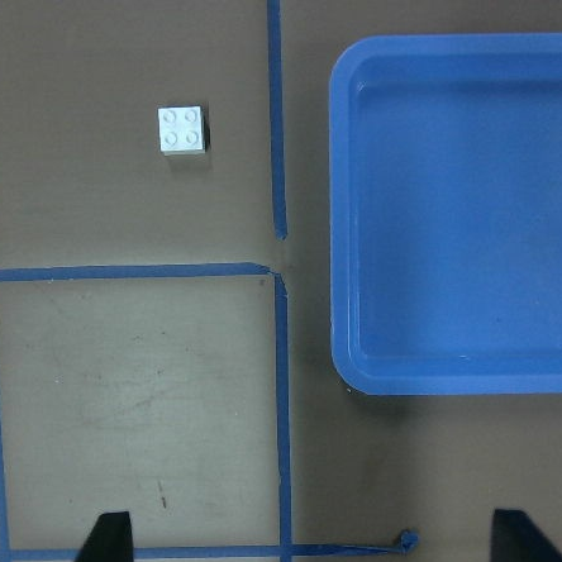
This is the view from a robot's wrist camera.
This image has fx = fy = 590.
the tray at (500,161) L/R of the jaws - right
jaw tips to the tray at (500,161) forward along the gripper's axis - 32.1 centimeters
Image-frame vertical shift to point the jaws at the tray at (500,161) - up
